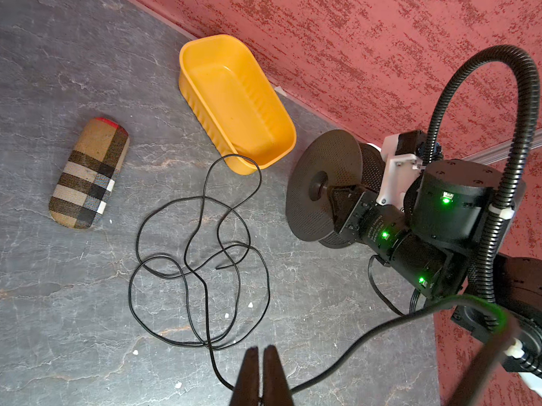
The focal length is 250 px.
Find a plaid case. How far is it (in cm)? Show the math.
Position in the image: (87, 180)
Edges: (67, 226), (113, 122)
Apparent span = sqrt((113 - 67)**2 + (226 - 122)**2) = 114 px
Real span ~ 15.6 cm
Depth = focal length * real span / apparent span = 250 * 15.6 / 114 = 34.2 cm
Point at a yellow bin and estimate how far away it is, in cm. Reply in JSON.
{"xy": [232, 98], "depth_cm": 53.3}
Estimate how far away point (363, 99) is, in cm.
63.5
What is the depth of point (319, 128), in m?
0.66
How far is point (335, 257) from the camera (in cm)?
58.5
